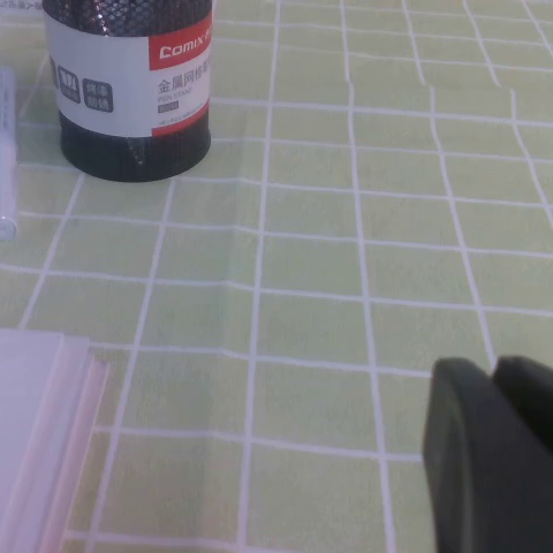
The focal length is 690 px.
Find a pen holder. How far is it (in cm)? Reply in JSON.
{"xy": [130, 93], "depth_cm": 32.6}
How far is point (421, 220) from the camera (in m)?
0.344
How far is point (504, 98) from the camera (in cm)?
43.2
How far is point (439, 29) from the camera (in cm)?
50.4
